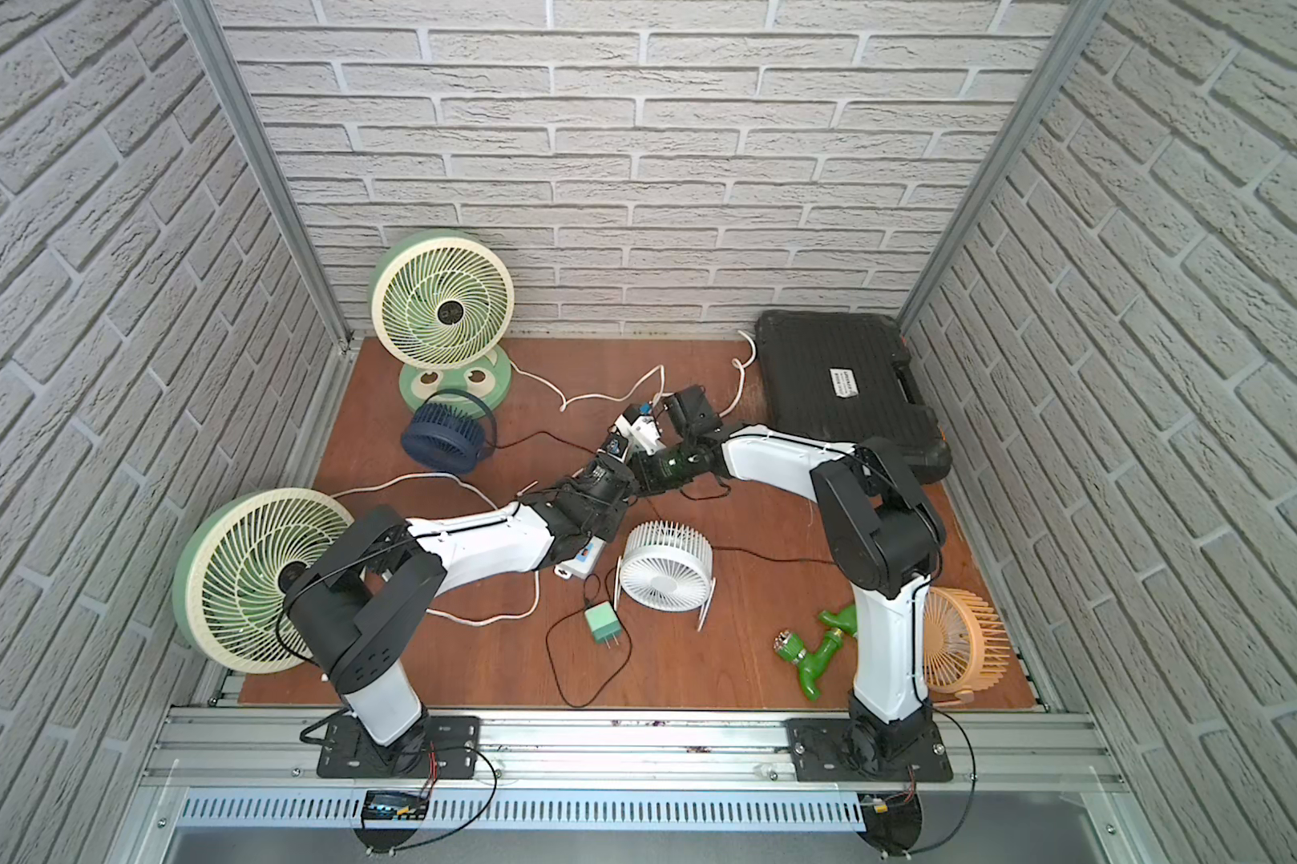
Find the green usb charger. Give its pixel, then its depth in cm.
(603, 614), 85.0 cm
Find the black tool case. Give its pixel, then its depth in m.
(841, 377), 1.066 m
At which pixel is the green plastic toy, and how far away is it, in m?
(842, 623), 0.848 m
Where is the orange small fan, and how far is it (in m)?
(967, 647), 0.717 m
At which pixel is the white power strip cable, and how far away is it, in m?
(739, 365), 1.128 m
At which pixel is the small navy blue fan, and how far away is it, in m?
(437, 438), 0.922 m
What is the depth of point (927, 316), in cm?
116.4
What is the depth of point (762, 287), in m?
1.176
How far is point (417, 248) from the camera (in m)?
0.872
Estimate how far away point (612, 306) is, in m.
1.204
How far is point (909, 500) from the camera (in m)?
0.565
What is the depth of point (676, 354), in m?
1.205
